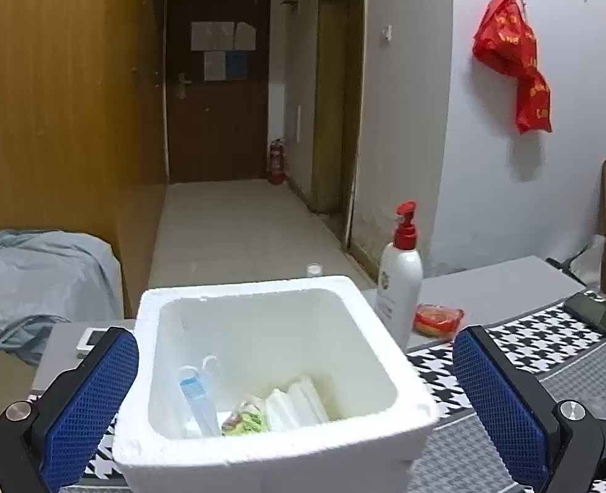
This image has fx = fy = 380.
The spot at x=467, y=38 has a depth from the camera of 4.1 feet.
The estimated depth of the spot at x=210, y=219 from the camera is 9.6 feet.
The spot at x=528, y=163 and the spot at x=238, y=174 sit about 9.7 feet from each other.
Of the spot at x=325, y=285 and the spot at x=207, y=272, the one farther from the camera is the spot at x=207, y=272.
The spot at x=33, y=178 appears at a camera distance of 3.7 feet.
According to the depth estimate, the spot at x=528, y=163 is 5.2 feet from the camera.
